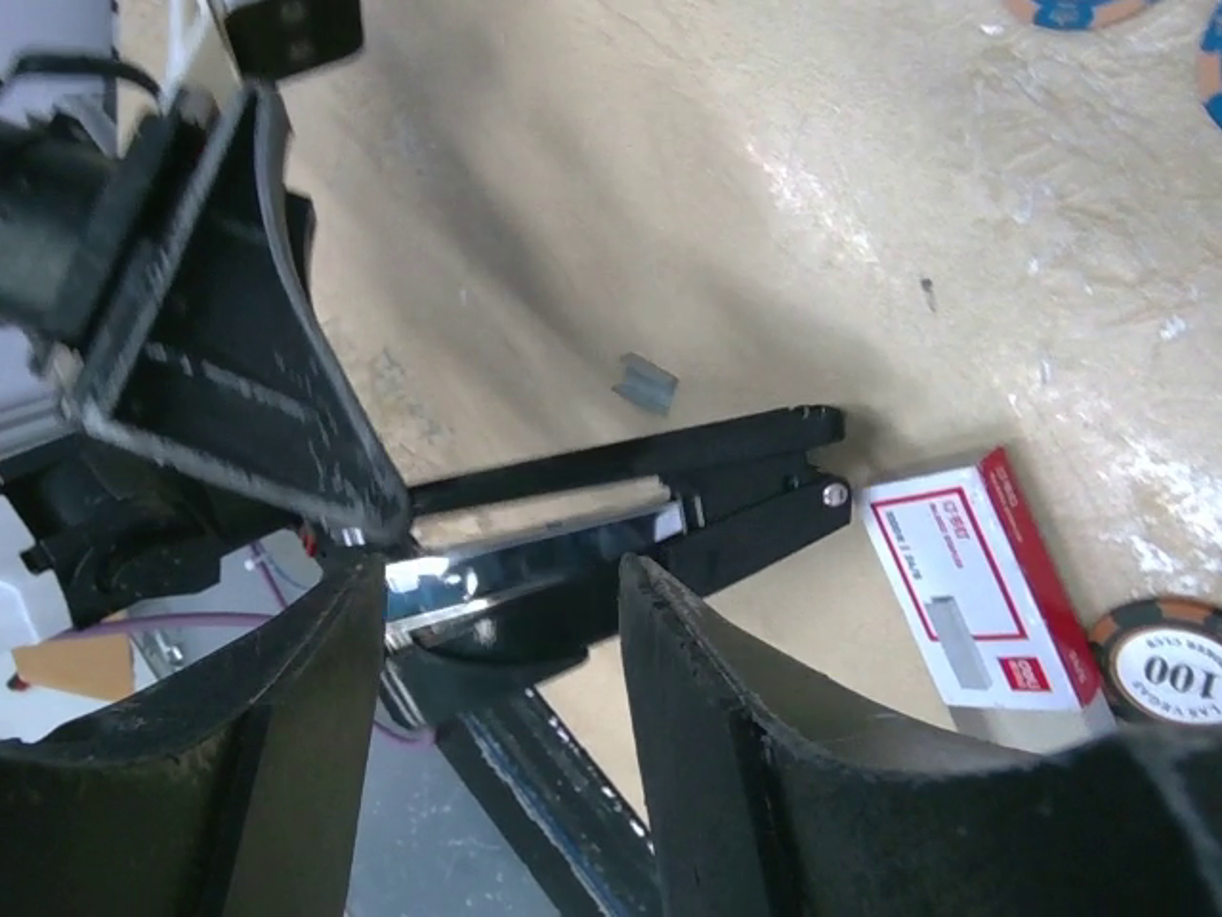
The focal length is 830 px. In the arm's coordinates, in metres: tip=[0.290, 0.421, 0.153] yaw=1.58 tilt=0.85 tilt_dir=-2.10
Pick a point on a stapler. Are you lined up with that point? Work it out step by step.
Stapler: pixel (673, 499)
Where the gripper would land if lowered straight down: (789, 446)
Gap right in the image ≈ -0.016 m
Gap up in the image ≈ -0.012 m
Image right, in the arm's axes = (cos(yaw), sin(yaw)) = (cos(1.58), sin(1.58)) = (-0.009, 1.000)
Image up, in the arm's axes = (-sin(yaw), cos(yaw)) = (-1.000, -0.009)
Move = gap right · image right + gap up · image up = -0.016 · (-0.009, 1.000) + (-0.012) · (-1.000, -0.009) = (0.012, -0.016) m
Goal = tip + move = (0.290, 0.421) + (0.012, -0.016) = (0.302, 0.405) m
Length of the move = √(0.012² + (-0.016)²) = 0.02000 m
Lined up (within 0.02 m)? 0.02000 ≥ 0.02, so no
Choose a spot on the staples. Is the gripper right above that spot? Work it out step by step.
Staples: pixel (648, 384)
Where the gripper would land if lowered straight down: (789, 446)
Gap right in the image ≈ -0.066 m
Gap up in the image ≈ -0.005 m (measured parallel to the ground, though from here the point appears above the landing spot)
Image right, in the arm's axes = (cos(yaw), sin(yaw)) = (cos(1.58), sin(1.58)) = (-0.009, 1.000)
Image up, in the arm's axes = (-sin(yaw), cos(yaw)) = (-1.000, -0.009)
Move = gap right · image right + gap up · image up = -0.066 · (-0.009, 1.000) + (-0.005) · (-1.000, -0.009) = (0.006, -0.066) m
Goal = tip + move = (0.290, 0.421) + (0.006, -0.066) = (0.296, 0.355) m
Length of the move = √(0.006² + (-0.066)²) = 0.066 m
Lined up (within 0.02 m)? 0.066 ≥ 0.02, so no
